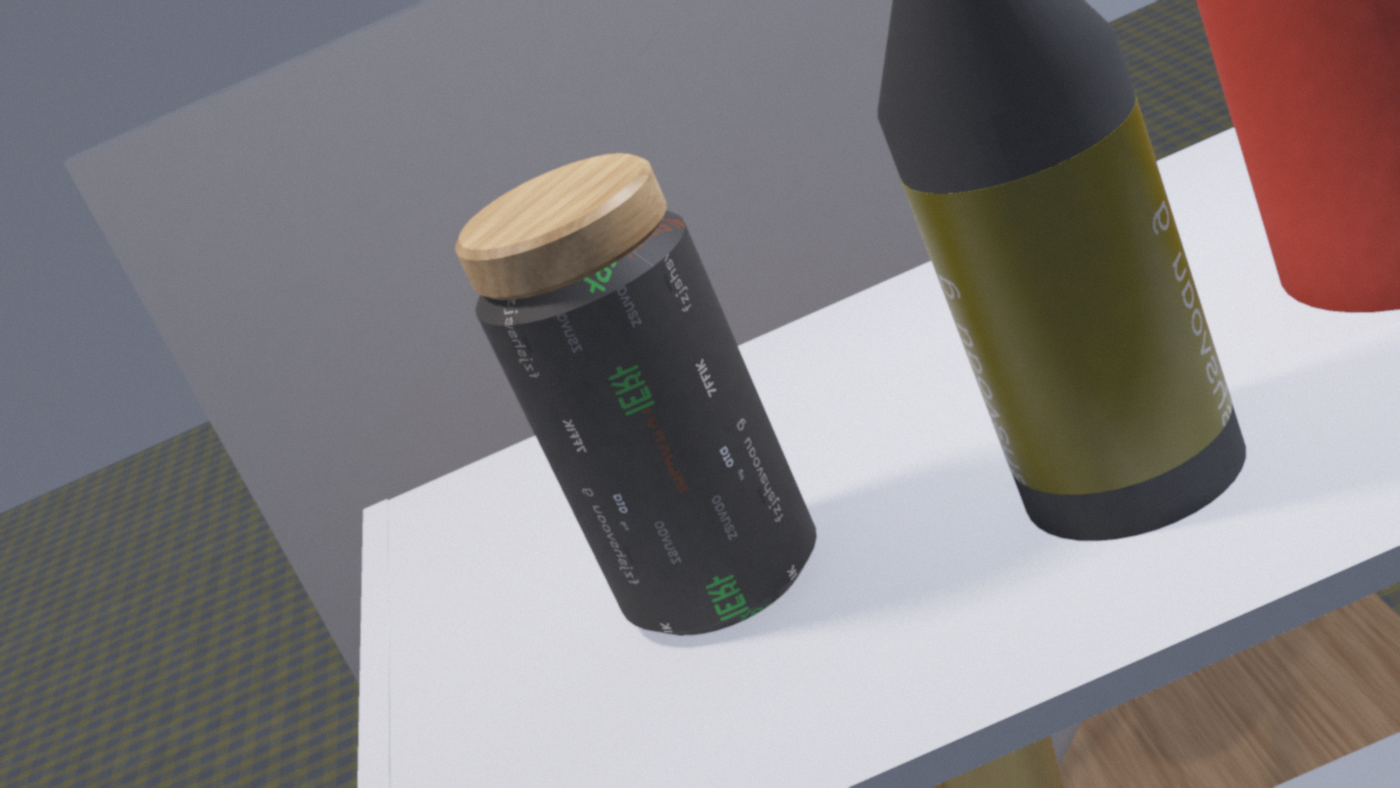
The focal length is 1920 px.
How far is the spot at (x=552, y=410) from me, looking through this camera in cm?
50.6 centimeters
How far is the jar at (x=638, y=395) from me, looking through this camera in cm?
49.9 centimeters
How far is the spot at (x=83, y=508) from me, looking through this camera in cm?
501.1 centimeters
